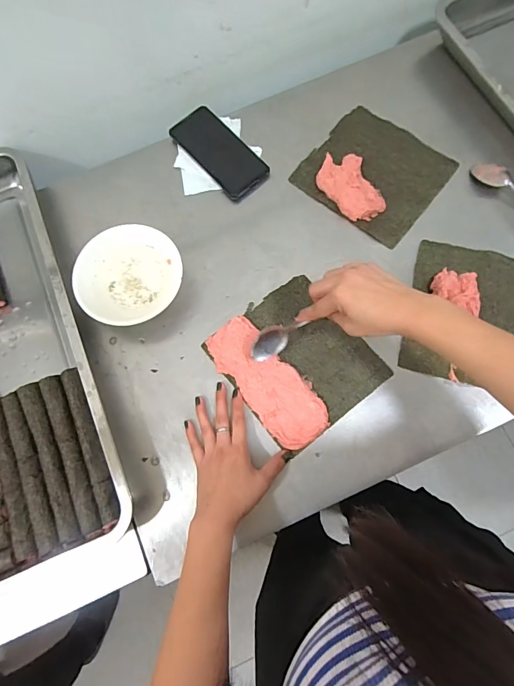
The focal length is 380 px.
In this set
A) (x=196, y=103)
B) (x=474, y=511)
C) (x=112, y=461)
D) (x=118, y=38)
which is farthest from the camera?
(x=474, y=511)

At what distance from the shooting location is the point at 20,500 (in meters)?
0.47

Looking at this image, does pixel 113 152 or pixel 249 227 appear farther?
pixel 113 152

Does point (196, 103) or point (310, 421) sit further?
point (196, 103)

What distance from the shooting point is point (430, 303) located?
34.4 cm

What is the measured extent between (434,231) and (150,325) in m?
0.44

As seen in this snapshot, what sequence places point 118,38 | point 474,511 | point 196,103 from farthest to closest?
point 474,511, point 196,103, point 118,38

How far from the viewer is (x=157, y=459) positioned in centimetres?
49.0

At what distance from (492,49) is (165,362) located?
1.21 m

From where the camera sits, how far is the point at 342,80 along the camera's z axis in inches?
24.11

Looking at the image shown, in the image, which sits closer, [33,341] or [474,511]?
[33,341]

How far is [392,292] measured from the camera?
358 mm

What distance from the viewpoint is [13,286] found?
576mm

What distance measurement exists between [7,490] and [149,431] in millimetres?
184

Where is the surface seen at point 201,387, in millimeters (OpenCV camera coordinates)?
(-76, 61, 510)

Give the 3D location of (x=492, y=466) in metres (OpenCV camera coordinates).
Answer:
(0.774, 0.407, 1.237)

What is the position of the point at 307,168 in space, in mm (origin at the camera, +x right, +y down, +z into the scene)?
(79, -270, 584)

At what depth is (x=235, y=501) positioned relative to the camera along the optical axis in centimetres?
41.3

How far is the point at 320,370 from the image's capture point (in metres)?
0.51

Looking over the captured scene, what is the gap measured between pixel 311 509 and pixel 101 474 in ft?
0.86

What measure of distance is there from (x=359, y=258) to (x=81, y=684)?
146.6 cm

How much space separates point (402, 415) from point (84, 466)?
1.356 ft

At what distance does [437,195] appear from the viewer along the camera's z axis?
0.56 metres
